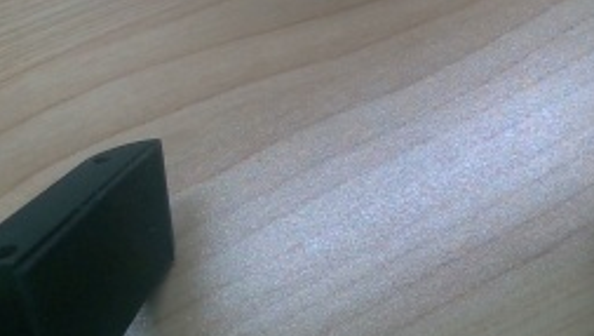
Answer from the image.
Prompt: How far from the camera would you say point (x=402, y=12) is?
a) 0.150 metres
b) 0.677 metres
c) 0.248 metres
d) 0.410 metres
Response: a

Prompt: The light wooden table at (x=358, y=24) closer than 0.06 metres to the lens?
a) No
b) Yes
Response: a

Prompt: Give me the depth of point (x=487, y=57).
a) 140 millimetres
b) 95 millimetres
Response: a

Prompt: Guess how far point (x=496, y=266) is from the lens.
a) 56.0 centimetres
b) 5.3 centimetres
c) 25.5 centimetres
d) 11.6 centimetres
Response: d

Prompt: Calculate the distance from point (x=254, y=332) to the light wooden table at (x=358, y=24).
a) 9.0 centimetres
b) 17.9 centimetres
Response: a

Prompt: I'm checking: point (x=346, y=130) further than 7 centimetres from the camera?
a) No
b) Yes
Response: b

